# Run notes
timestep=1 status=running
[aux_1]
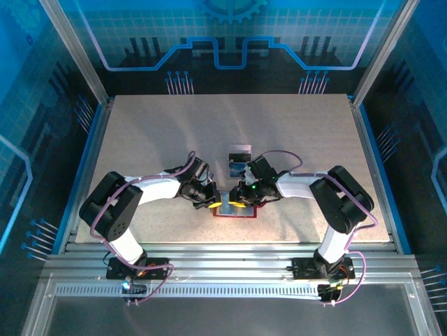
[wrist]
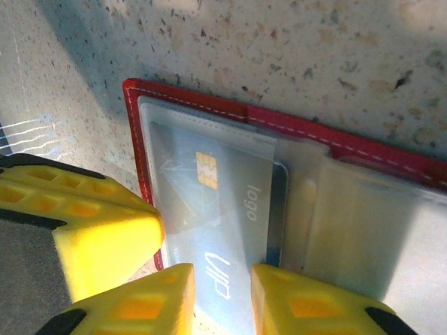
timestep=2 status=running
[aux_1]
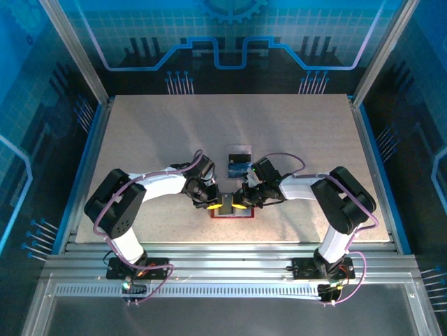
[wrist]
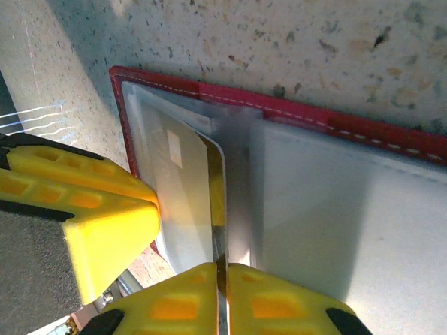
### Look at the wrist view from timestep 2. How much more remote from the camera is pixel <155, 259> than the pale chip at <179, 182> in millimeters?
81 millimetres

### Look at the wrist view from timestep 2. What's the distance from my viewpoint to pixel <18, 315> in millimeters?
95 millimetres

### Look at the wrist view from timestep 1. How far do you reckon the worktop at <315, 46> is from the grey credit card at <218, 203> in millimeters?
53 millimetres

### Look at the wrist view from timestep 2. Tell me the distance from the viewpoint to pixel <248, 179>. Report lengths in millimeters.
83 millimetres

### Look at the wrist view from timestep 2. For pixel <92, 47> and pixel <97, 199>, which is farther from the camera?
pixel <92, 47>

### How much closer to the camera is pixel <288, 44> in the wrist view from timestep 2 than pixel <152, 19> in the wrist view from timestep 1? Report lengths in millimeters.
33 millimetres

